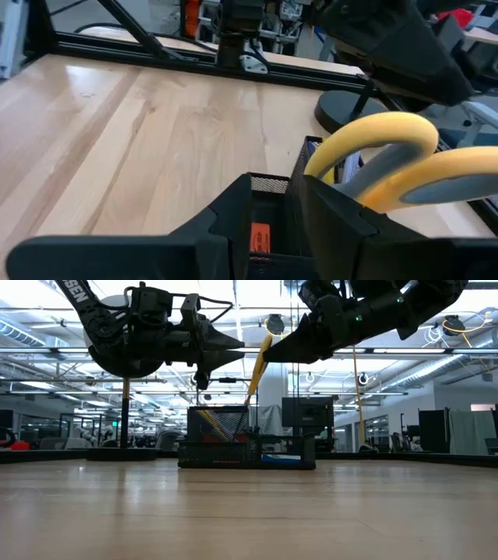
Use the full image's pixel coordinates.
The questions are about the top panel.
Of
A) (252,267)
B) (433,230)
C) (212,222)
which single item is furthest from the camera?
(433,230)

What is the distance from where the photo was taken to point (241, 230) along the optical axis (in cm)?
7.2

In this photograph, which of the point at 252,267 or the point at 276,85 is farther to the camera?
the point at 276,85

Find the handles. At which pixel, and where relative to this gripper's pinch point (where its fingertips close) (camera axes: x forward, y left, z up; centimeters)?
(389, 159), offset (-1.7, -4.1, 1.2)

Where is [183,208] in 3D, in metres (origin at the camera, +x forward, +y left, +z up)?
(0.280, 0.075, -0.075)

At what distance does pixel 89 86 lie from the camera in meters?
0.426

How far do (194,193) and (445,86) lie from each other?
0.254 m

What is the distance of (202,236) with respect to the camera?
0.056 metres

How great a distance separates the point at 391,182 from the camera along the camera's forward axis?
0.100 m

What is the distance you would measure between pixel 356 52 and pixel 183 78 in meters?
0.408

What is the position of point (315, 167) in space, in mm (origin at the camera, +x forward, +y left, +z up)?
(100, -26, -11)

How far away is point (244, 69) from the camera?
1.747ft

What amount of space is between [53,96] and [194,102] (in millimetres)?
217

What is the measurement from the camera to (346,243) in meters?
0.065

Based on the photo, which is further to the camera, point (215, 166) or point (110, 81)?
point (110, 81)

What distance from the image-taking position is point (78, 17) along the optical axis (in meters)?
2.741

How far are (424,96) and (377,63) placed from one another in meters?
0.033

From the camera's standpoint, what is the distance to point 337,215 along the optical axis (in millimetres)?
69
